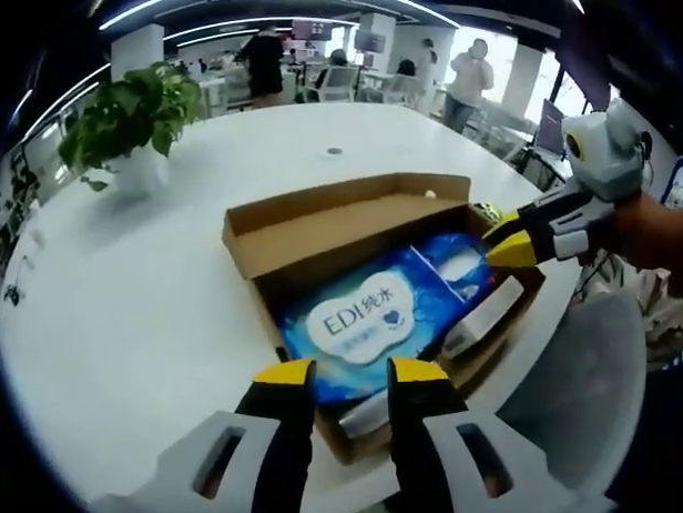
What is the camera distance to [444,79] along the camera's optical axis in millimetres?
3648

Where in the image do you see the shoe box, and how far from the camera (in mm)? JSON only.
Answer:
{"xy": [355, 230], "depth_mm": 245}

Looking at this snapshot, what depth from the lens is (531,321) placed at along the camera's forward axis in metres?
0.266

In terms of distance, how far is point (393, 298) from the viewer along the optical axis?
228 mm

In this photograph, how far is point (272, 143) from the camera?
56.4cm

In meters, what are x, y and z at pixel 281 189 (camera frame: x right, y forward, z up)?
(-0.114, 0.417, 0.125)

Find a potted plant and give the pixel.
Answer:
(128, 124)

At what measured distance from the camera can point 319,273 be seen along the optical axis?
222 millimetres

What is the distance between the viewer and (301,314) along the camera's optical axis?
22.0cm

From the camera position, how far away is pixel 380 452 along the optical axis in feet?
0.534

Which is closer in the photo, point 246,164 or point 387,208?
point 387,208

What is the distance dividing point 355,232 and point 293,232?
7.8 cm

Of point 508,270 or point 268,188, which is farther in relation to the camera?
point 268,188

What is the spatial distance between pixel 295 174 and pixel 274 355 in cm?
35.9

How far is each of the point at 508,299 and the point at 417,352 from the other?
123 millimetres

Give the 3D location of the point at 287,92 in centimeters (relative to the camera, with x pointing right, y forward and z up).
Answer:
(-73.2, 247.3, 213.7)

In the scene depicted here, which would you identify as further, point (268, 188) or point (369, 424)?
point (268, 188)

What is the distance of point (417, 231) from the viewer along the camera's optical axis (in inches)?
10.41

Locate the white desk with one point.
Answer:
[122,302]

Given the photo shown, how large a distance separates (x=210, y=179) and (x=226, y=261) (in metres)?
0.256
